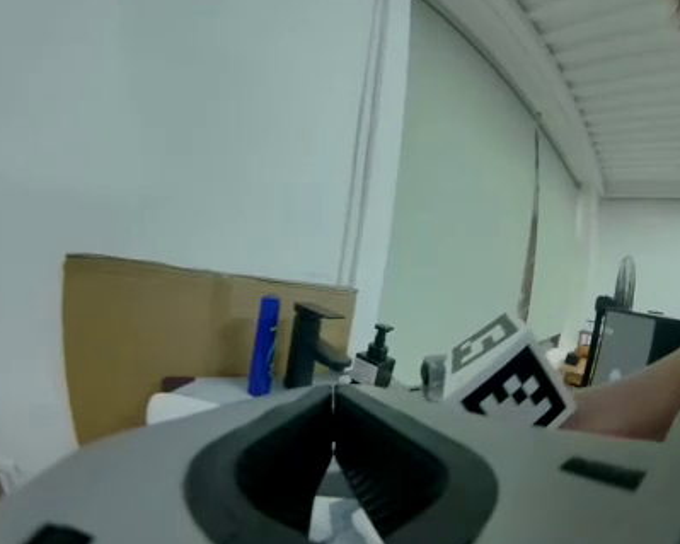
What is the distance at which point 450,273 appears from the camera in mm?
1167

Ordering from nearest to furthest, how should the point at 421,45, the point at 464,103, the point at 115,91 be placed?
1. the point at 115,91
2. the point at 421,45
3. the point at 464,103

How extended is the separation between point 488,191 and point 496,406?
1.505 m

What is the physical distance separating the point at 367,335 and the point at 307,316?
0.266 meters

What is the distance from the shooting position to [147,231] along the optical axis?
40.0cm

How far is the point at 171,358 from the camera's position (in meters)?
0.419

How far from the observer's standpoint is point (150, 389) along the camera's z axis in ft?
1.307

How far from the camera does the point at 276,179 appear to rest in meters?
0.523

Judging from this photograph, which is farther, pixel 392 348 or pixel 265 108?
pixel 392 348

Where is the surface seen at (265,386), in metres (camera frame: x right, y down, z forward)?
(-0.130, 0.202, 0.420)

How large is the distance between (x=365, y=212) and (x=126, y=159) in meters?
0.528

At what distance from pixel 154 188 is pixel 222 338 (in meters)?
0.316

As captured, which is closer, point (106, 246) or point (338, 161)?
point (106, 246)

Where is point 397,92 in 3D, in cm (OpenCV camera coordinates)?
(17.2, -51.8, 63.9)

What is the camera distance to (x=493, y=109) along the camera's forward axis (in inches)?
51.43

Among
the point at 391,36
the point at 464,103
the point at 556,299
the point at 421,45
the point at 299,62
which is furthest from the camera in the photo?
the point at 556,299

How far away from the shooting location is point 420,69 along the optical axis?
94.3 cm

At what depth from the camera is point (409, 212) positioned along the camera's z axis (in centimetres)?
96.8

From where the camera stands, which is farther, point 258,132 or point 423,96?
point 423,96

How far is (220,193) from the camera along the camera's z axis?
46.4cm

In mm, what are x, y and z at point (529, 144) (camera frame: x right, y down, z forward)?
(1513, -998, 1640)

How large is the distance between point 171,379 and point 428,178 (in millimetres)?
1098

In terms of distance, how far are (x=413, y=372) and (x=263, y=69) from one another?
4.004 feet
